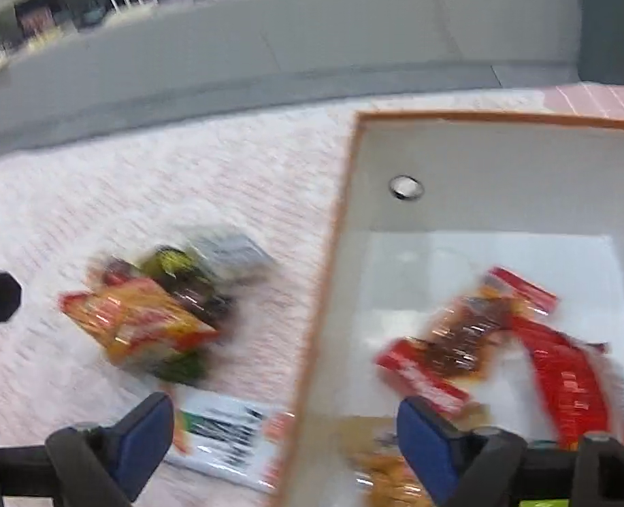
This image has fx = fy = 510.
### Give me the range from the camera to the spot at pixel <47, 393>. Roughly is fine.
I'd say 14 inches.

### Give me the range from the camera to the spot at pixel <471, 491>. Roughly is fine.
I'd say 3 inches.

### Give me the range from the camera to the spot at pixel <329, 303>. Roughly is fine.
I'd say 10 inches.

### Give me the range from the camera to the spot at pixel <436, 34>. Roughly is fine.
I'd say 57 inches.

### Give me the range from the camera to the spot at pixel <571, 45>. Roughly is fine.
I'd say 54 inches.

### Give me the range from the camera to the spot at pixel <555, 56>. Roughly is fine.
I'd say 56 inches.

